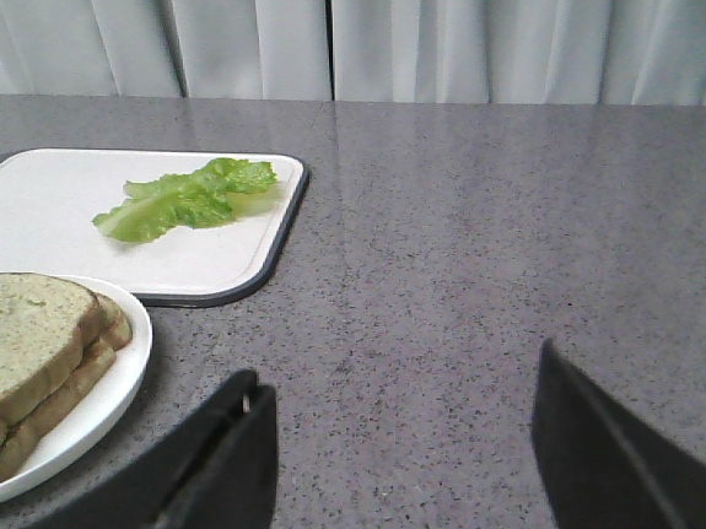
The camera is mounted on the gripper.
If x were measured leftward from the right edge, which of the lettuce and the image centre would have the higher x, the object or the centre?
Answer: the object
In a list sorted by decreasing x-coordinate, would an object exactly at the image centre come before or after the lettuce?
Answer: before
